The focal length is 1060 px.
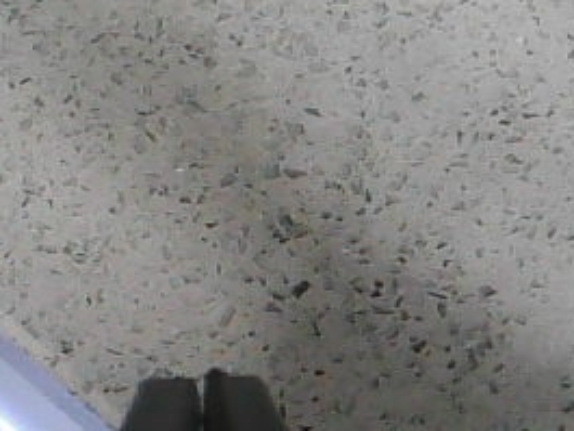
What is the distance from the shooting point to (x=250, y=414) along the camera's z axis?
0.102 meters

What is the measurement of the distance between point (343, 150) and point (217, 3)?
44 mm

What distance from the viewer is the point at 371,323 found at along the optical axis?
0.205 metres

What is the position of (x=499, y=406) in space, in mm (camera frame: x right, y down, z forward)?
(39, 35, 201)

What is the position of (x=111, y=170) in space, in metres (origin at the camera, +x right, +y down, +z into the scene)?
(-0.035, -0.009, 0.212)

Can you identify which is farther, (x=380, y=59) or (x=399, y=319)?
(x=380, y=59)

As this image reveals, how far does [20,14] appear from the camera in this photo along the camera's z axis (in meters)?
0.224

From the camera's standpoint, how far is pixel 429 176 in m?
0.218

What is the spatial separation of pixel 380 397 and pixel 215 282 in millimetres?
37

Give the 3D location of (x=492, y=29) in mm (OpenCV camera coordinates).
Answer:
(44, -40, 234)

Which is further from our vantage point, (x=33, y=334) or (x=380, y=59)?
(x=380, y=59)

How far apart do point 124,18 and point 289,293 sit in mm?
71

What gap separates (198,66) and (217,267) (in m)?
0.046

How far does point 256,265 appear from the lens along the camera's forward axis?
0.207 m

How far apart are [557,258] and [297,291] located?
0.169 feet

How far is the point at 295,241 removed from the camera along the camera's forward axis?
0.688 ft

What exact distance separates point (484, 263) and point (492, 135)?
29 mm

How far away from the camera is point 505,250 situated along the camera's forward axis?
0.213m

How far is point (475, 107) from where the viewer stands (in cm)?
22.6

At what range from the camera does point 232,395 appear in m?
0.107
